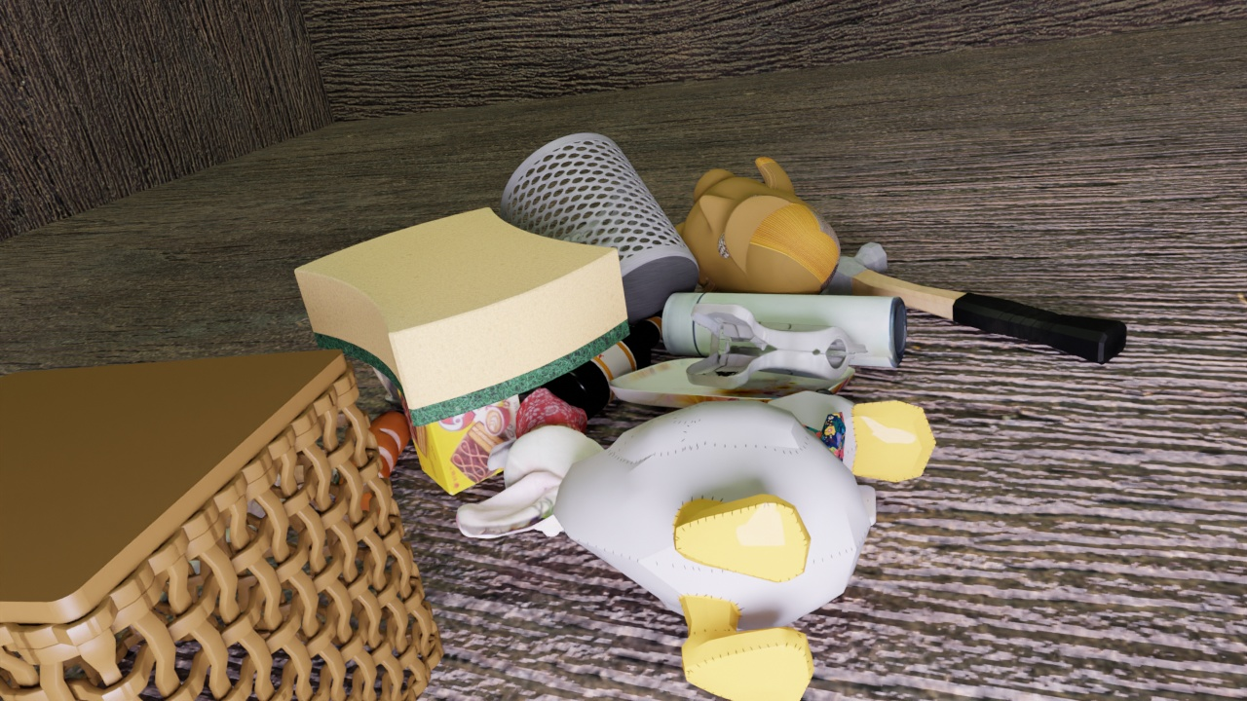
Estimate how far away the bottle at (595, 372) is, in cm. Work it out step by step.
Opposite edges: (551, 392), (659, 316)
Physical span across the line of sight ≈ 13.1 cm
Span in pixels = √((659 − 551)² + (392 − 316)²) = 132 px
Focal length ≈ 890 px
Depth = focal length × physical span / span in pixels = 890 × 13.1 / 132 = 88.3 cm
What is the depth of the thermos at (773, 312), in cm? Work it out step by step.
Opposite edges: (662, 324), (906, 332)
Physical span across the line of sight ≈ 23.7 cm
Span in pixels = √((906 − 662)² + (332 − 324)²) = 244 px
Depth = focal length × physical span / span in pixels = 890 × 23.7 / 244 = 86.4 cm
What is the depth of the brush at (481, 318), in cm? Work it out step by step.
Opposite edges: (321, 346), (614, 249)
Physical span across the line of sight ≈ 26.0 cm
Span in pixels = √((614 − 321)² + (346 − 249)²) = 309 px
Depth = focal length × physical span / span in pixels = 890 × 26.0 / 309 = 74.9 cm
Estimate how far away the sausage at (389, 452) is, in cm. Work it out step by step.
Opposite edges: (380, 415), (368, 510)
Physical span across the line of sight ≈ 8.4 cm
Span in pixels = √((380 − 368)² + (510 − 415)²) = 96 px
Depth = focal length × physical span / span in pixels = 890 × 8.4 / 96 = 77.9 cm
